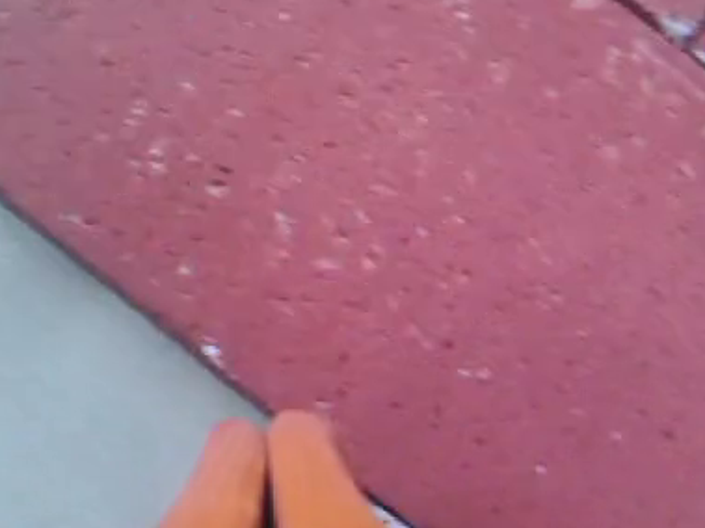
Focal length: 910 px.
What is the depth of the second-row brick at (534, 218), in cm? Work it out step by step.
Physical span ≈ 11.2 cm
Endpoints: (348, 448), (673, 49)
Apparent span = √((673 − 348)² + (448 − 49)²) = 515 px
Distance from the camera = focal length × physical span / apparent span = 910 × 11.2 / 515 = 19.8 cm
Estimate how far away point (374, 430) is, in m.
0.18
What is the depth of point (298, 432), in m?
0.11
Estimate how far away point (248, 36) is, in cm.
19.5
